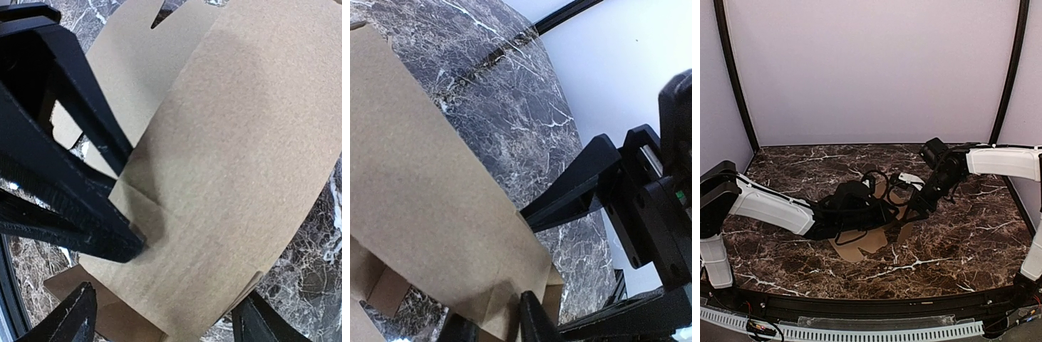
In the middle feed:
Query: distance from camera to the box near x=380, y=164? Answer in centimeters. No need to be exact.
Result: Around 6cm.
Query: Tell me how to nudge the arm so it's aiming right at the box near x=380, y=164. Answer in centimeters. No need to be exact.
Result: 3cm left and 6cm up should do it.
